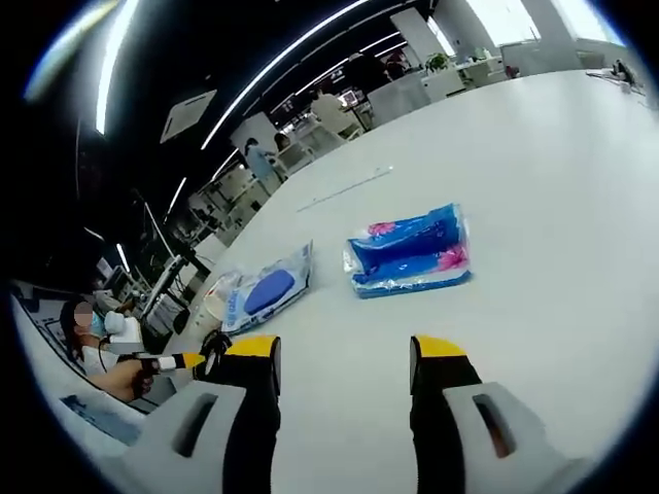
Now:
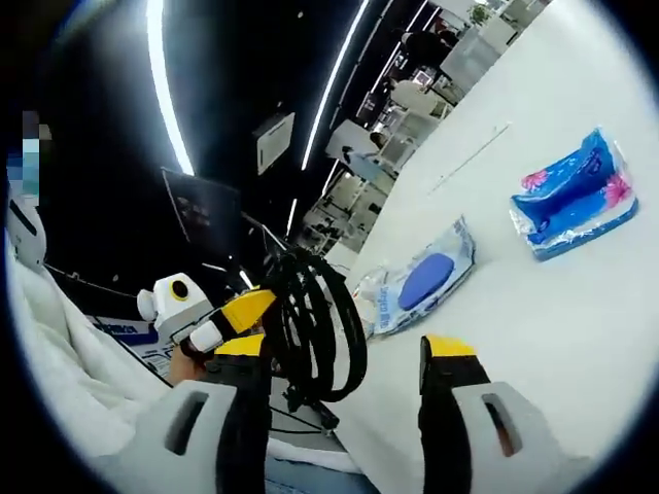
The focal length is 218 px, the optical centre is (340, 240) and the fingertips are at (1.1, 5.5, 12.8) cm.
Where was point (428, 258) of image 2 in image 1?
[275, 272]
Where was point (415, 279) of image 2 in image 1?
[261, 288]
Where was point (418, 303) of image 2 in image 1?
[259, 310]
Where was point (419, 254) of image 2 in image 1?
[269, 267]
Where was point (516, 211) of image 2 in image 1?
[349, 252]
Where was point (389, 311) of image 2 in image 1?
[236, 312]
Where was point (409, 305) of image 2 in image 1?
[251, 310]
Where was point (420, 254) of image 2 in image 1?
[270, 267]
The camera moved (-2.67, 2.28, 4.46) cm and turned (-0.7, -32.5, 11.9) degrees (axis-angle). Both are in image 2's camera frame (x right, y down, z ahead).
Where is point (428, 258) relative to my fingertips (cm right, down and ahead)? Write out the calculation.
Same point in image 1: (275, 272)
Lens distortion: too large to triangulate
Depth: about 32.4 cm
Right of the camera: about 14.0 cm
Down from the camera: about 2.9 cm
From the fingertips = (right, down, depth) - fingertips = (14.0, 2.9, 32.4) - (1.1, 5.5, 12.8) = (12.9, -2.6, 19.6) cm
Between the fingers? no
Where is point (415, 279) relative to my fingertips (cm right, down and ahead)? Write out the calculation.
Same point in image 1: (261, 288)
Lens distortion: too large to triangulate
Depth: about 32.6 cm
Right of the camera: about 11.8 cm
Down from the camera: about 6.2 cm
From the fingertips = (right, down, depth) - fingertips = (11.8, 6.2, 32.6) - (1.1, 5.5, 12.8) = (10.7, 0.7, 19.8) cm
Between the fingers? no
